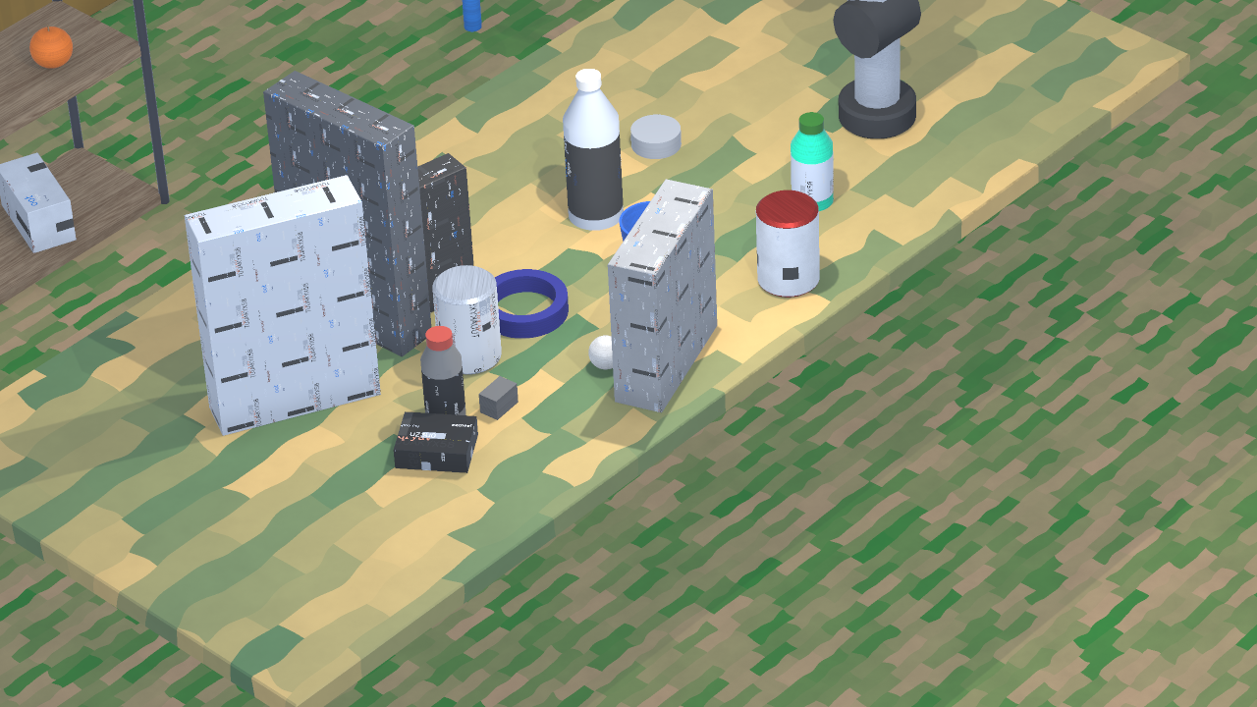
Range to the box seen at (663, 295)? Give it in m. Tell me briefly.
Approximately 4.72 m.
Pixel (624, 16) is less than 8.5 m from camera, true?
yep
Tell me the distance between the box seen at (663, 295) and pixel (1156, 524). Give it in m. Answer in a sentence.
It's about 1.14 m.
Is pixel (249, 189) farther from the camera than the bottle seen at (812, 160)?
yep
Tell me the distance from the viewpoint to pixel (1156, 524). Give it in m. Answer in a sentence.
The camera is 5.60 m from pixel (1156, 524).
